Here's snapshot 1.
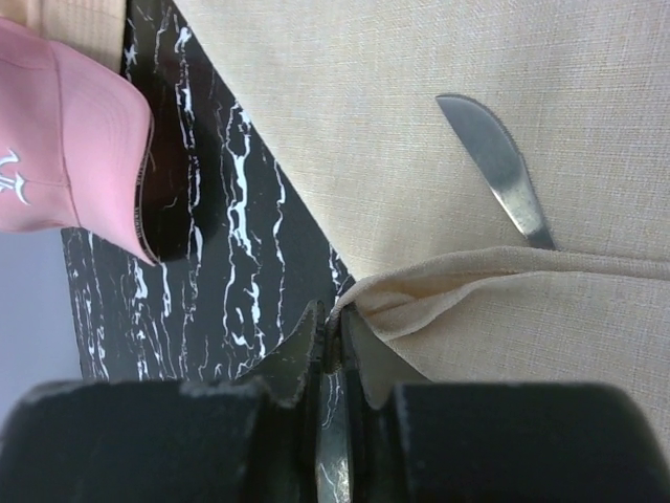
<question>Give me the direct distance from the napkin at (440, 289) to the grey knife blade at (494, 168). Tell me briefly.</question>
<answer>2 in or so.</answer>
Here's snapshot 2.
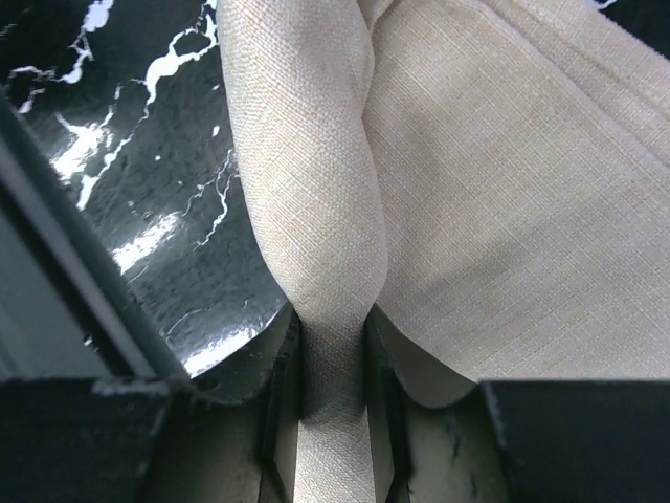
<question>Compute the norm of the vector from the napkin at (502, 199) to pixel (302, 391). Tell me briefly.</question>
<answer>Around 3 in, point to point.</answer>
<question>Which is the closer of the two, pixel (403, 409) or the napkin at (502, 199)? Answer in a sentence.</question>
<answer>Pixel (403, 409) is nearer.</answer>
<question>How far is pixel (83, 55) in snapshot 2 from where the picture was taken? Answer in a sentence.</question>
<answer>Pixel (83, 55) in snapshot 2 sits about 6 in away.</answer>
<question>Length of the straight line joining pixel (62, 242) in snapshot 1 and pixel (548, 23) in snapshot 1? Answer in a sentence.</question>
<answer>It comes to 25 in.</answer>
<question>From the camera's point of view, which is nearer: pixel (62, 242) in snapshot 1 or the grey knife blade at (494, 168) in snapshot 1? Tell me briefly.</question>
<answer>The grey knife blade at (494, 168) in snapshot 1, it seems.</answer>
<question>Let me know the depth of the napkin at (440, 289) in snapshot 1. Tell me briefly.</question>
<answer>Somewhere near 6 in.</answer>
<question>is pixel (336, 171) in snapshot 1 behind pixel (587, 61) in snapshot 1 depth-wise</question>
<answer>Yes.</answer>
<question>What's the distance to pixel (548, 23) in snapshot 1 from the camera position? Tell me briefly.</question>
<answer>5 in or so.</answer>
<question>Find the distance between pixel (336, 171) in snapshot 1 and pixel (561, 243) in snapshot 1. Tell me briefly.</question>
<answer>~4 in</answer>
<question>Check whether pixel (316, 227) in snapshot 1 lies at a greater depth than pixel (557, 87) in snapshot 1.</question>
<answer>Yes.</answer>
